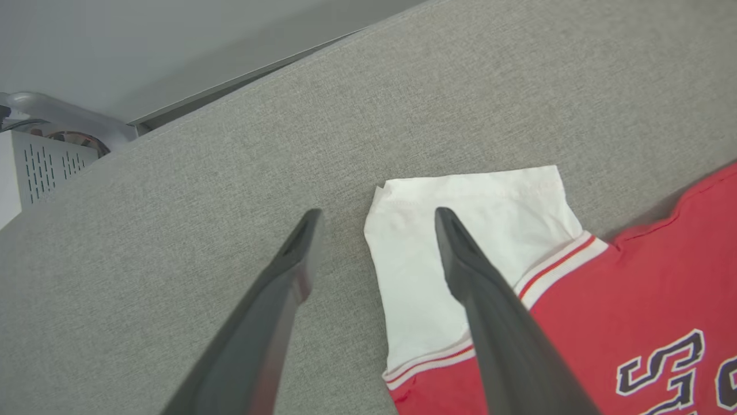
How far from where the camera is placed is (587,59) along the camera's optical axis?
204mm

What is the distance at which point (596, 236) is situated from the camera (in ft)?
0.615

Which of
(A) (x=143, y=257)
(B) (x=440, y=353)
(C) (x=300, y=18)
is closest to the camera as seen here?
(B) (x=440, y=353)

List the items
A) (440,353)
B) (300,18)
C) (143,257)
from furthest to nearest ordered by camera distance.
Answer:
1. (300,18)
2. (143,257)
3. (440,353)

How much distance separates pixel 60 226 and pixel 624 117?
436mm

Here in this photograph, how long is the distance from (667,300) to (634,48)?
18.6cm

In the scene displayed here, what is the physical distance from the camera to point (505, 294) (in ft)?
0.227

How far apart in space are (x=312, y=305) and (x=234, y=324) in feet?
0.436

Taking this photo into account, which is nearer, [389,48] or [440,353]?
[440,353]

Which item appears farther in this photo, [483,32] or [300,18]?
[300,18]

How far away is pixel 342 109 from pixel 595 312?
22.2 centimetres

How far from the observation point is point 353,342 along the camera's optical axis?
0.185 meters

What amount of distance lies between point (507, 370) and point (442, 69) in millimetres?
203

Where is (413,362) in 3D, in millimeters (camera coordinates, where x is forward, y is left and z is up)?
(175, -28, -104)

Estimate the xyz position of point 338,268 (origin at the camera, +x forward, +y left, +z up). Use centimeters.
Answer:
(19.0, 2.0, -4.8)

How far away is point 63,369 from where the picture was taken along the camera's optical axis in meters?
0.194

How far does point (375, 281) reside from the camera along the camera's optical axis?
0.616 ft

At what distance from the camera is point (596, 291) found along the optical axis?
182 mm

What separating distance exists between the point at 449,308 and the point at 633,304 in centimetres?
12.7

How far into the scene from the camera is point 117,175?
213mm

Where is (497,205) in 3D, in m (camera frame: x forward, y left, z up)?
(0.186, -0.085, -0.006)

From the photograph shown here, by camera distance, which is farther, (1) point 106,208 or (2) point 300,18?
(2) point 300,18

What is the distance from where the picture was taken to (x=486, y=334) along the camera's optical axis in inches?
2.56
